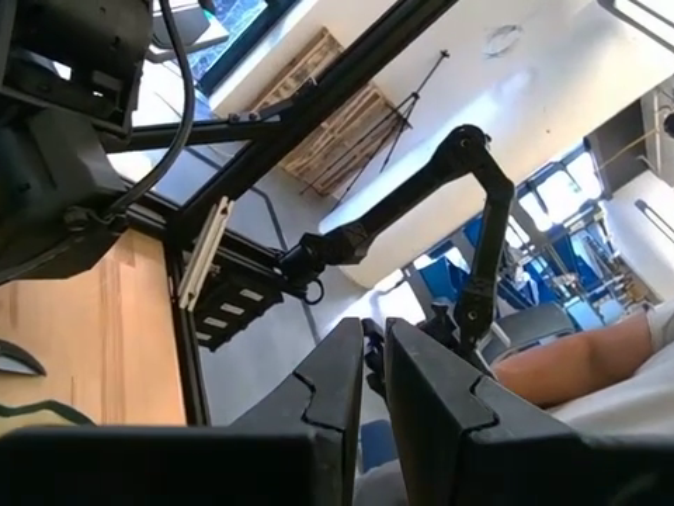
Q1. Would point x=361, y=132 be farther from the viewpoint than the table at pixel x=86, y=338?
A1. yes

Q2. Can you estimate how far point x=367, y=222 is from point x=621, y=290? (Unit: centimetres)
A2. Somewhere around 428.9cm.

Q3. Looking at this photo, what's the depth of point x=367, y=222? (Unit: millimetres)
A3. Roughly 771mm.

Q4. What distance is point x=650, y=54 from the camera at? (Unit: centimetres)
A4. About 291.4cm.

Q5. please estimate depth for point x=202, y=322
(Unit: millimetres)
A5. 760mm from the camera.

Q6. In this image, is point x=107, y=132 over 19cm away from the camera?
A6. yes

